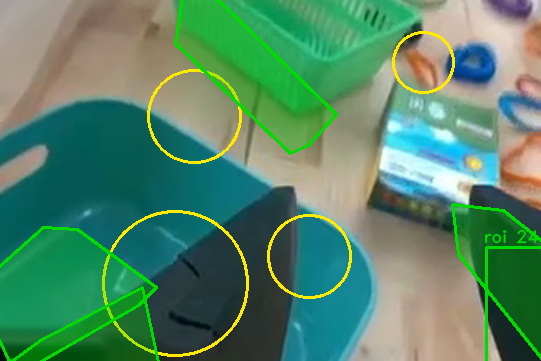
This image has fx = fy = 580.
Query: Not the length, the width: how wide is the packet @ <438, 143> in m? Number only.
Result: 0.072
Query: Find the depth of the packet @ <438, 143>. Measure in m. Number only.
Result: 0.343
